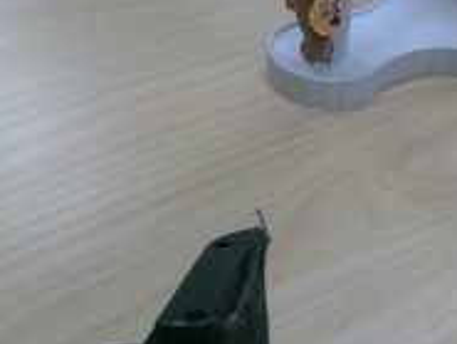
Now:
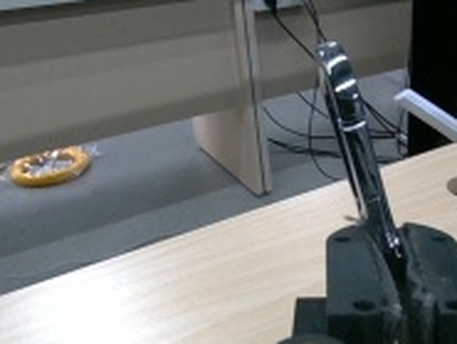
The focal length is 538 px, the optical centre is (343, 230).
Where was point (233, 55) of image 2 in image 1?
out of view
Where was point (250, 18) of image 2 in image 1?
out of view
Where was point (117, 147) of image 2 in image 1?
out of view
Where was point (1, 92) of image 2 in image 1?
out of view
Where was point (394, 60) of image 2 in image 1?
out of view
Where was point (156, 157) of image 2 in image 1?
out of view
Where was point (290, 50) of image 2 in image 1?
out of view
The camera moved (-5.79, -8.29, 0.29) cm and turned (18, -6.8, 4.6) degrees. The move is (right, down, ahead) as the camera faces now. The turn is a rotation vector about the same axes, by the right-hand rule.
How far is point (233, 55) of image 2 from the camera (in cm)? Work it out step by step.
In image 1: out of view, so can't triangulate
Depth ≈ 158.1 cm
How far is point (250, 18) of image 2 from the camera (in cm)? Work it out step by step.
In image 1: out of view, so can't triangulate
Depth ≈ 154.1 cm
